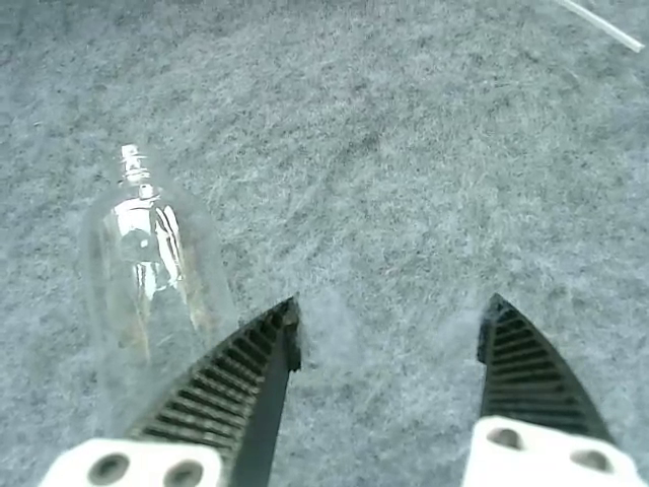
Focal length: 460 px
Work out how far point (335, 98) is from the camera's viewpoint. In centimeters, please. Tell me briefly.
Approximately 19.1 cm.
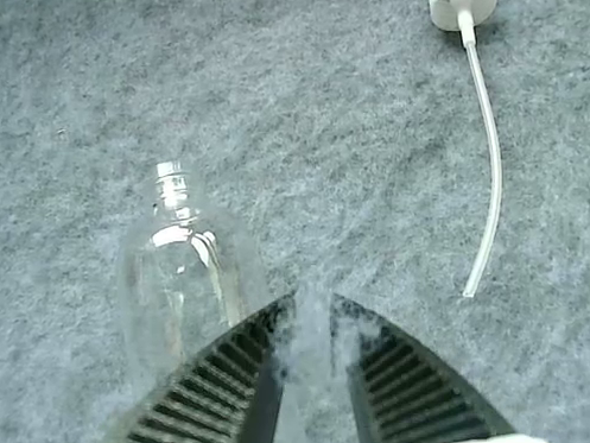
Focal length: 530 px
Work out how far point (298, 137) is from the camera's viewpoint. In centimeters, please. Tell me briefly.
Approximately 19.5 cm.
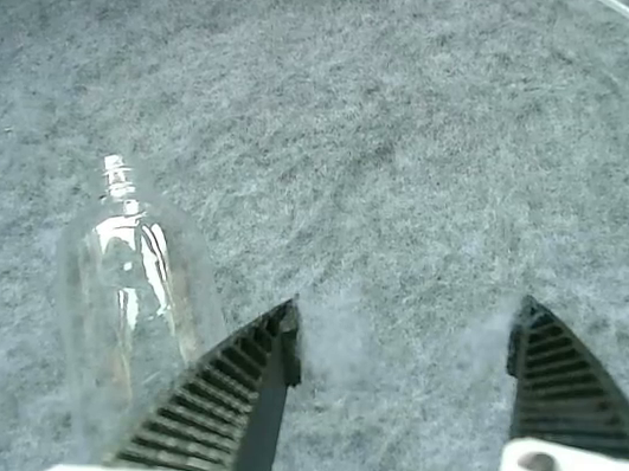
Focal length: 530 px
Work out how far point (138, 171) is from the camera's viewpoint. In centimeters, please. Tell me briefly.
Approximately 19.5 cm.
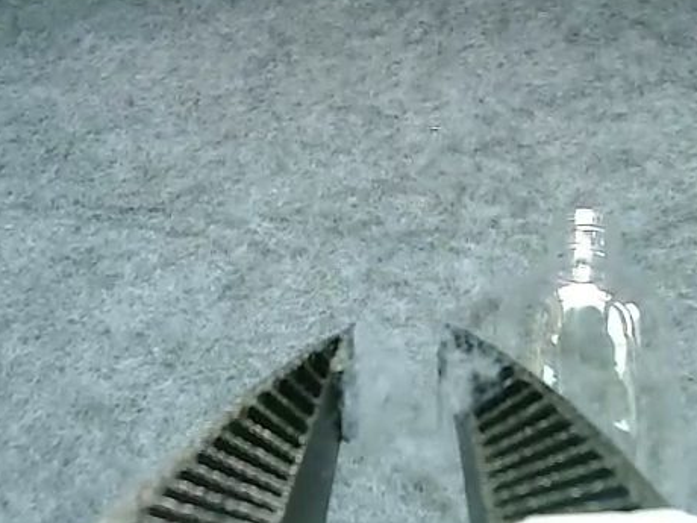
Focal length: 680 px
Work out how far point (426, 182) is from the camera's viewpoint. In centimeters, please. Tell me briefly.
Approximately 21.7 cm.
